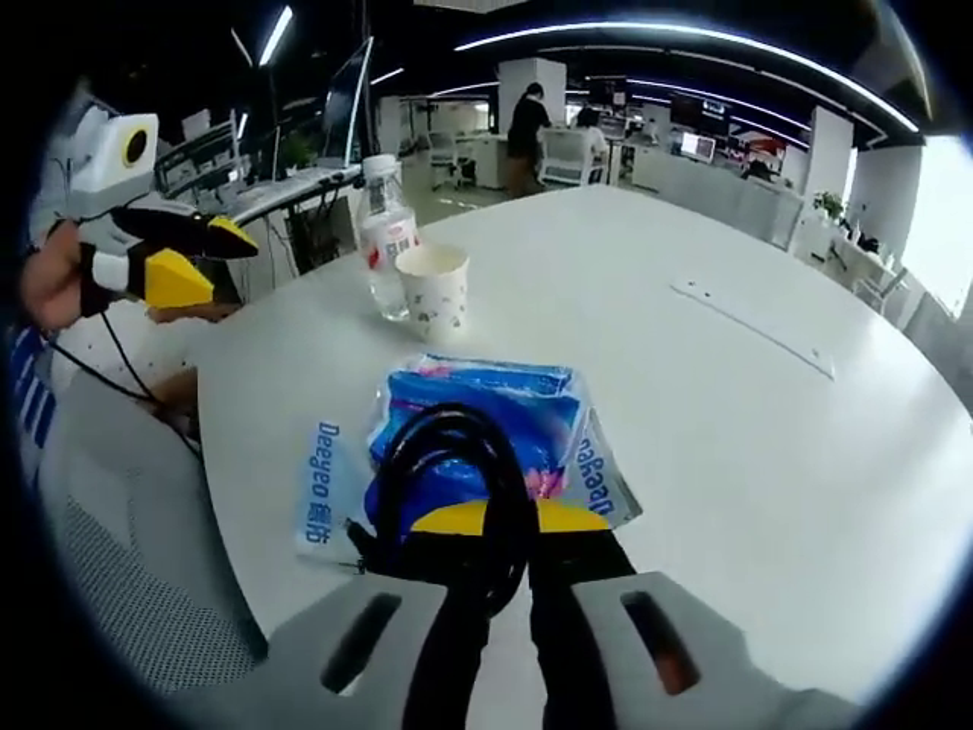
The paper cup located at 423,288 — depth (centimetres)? 25.7
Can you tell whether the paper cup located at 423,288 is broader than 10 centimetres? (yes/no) no
